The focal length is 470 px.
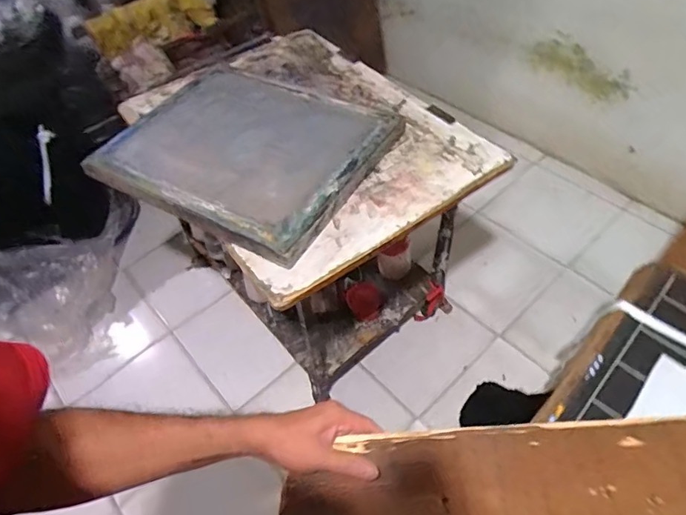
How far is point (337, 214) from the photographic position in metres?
0.921

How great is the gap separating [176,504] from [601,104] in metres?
2.039

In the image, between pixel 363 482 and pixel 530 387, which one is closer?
pixel 363 482

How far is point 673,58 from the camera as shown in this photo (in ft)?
5.224

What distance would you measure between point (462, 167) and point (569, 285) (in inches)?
34.77

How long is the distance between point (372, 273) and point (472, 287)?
444 mm

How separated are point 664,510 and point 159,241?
76.27 inches

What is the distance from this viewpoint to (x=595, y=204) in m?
1.870

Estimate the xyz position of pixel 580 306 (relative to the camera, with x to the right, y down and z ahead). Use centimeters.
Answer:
(80.0, 16.5, 158.5)

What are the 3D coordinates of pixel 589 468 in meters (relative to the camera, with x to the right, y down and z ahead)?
(0.274, 0.235, 0.521)

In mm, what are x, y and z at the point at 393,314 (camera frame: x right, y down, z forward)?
(154, 177, 1446)

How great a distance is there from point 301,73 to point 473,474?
115.0cm

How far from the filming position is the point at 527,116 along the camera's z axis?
6.967 ft

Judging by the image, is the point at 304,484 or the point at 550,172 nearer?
the point at 304,484

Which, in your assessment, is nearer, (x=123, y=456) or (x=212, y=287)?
(x=123, y=456)

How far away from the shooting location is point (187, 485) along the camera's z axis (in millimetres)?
1366

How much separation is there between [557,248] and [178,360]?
1.490 m

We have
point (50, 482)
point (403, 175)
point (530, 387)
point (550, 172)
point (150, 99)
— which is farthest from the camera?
point (550, 172)

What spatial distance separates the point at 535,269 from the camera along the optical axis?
5.622 feet

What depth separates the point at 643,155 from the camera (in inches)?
70.44

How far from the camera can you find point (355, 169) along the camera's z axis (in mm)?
956

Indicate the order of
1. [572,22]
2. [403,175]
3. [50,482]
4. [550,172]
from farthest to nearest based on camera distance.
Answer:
1. [550,172]
2. [572,22]
3. [403,175]
4. [50,482]

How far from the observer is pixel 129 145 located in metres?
1.056
